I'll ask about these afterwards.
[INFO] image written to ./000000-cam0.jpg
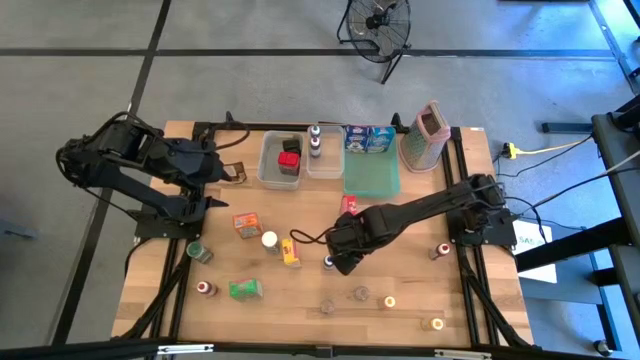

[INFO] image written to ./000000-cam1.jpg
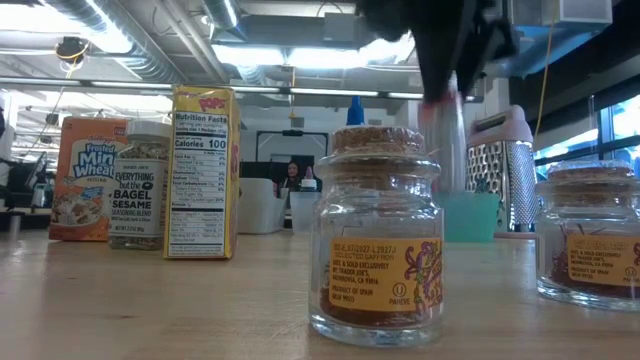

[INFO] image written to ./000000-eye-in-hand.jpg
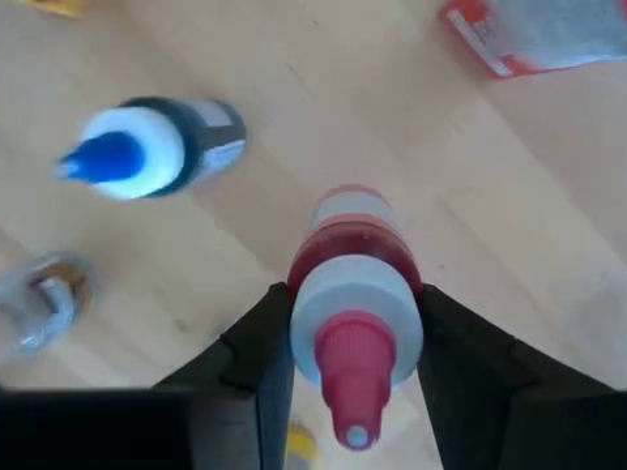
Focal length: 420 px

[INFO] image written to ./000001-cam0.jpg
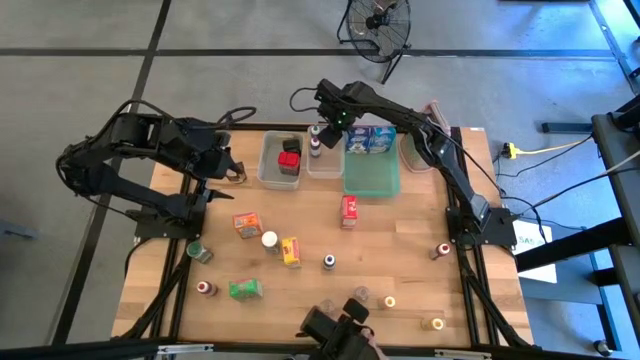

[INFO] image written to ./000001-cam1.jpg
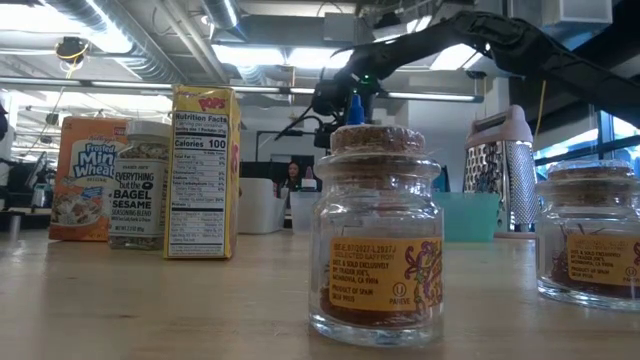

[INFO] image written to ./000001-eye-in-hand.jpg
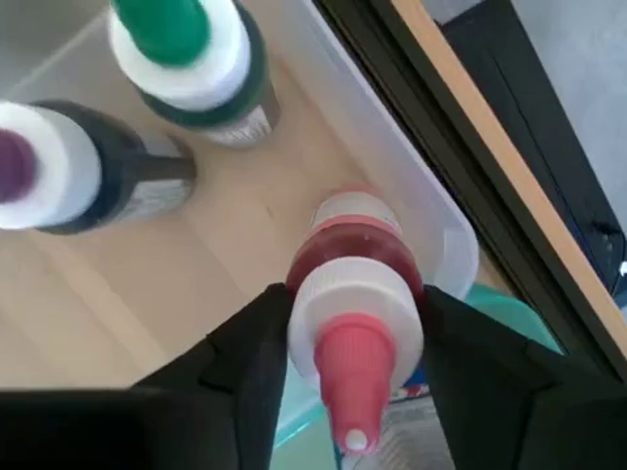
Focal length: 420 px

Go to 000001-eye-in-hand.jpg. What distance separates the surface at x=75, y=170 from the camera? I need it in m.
Maybe 0.091 m.
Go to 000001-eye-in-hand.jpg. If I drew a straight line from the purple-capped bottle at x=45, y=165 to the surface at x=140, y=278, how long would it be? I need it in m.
Roughly 0.111 m in a straight line.
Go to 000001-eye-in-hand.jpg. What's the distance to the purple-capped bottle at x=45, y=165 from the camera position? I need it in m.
Depth: 0.088 m.
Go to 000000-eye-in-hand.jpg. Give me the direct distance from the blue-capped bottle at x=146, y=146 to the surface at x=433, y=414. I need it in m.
About 0.105 m, straight-line.
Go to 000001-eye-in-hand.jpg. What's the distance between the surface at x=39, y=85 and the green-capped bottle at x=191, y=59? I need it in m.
~0.132 m
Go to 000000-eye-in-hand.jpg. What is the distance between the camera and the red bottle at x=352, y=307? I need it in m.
Maybe 0.080 m.
